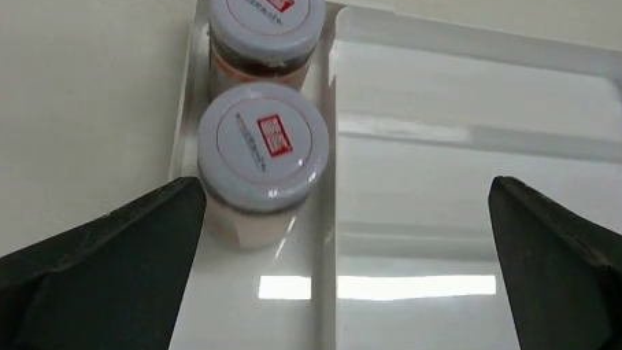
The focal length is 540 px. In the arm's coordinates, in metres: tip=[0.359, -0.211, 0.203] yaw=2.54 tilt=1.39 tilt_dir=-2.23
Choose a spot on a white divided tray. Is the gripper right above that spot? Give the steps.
White divided tray: pixel (366, 328)
Going straight down, the gripper lands at: (257, 309)
Offset right in the image ≈ 0.064 m
Offset up in the image ≈ -0.009 m
Image right, in the arm's axes = (cos(yaw), sin(yaw)) = (cos(2.54), sin(2.54)) = (-0.824, 0.566)
Image up, in the arm's axes = (-sin(yaw), cos(yaw)) = (-0.566, -0.824)
Move = offset right · image right + offset up · image up = 0.064 · (-0.824, 0.566) + (-0.009) · (-0.566, -0.824) = (-0.048, 0.044) m
Target = tip + move = (0.359, -0.211) + (-0.048, 0.044) = (0.311, -0.167) m
Distance to move = √((-0.048)² + 0.044²) = 0.065 m
Lined up (within 0.02 m)? 0.065 ≥ 0.02, so no
